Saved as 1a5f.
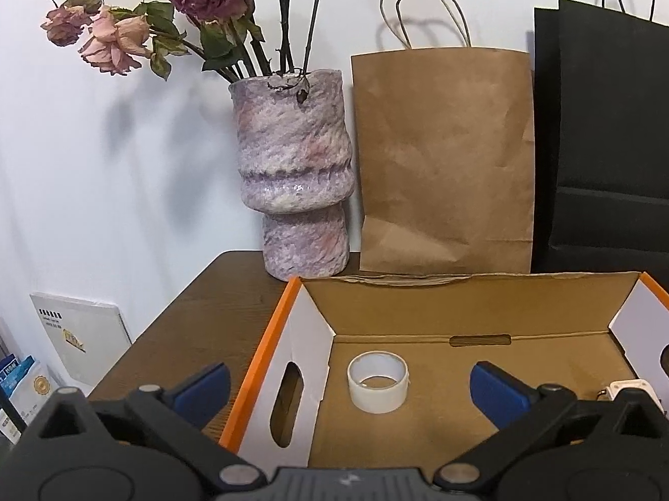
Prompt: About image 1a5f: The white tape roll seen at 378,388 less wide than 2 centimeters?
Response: No

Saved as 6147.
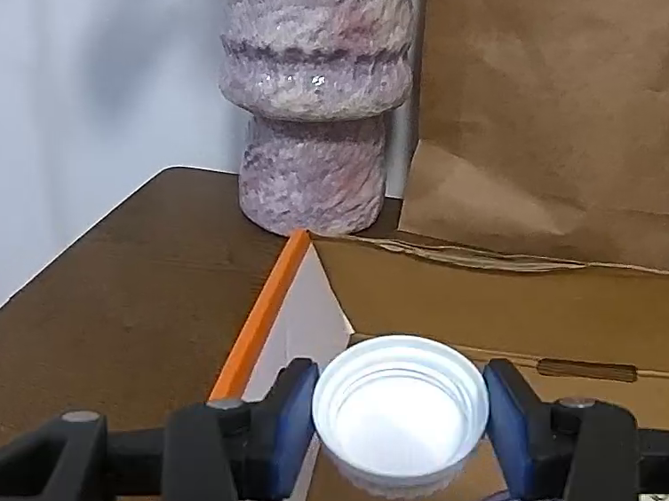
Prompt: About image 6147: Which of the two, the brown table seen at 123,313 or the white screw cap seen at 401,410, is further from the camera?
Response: brown table

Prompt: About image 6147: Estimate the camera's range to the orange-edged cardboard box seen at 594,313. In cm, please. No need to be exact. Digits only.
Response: 34

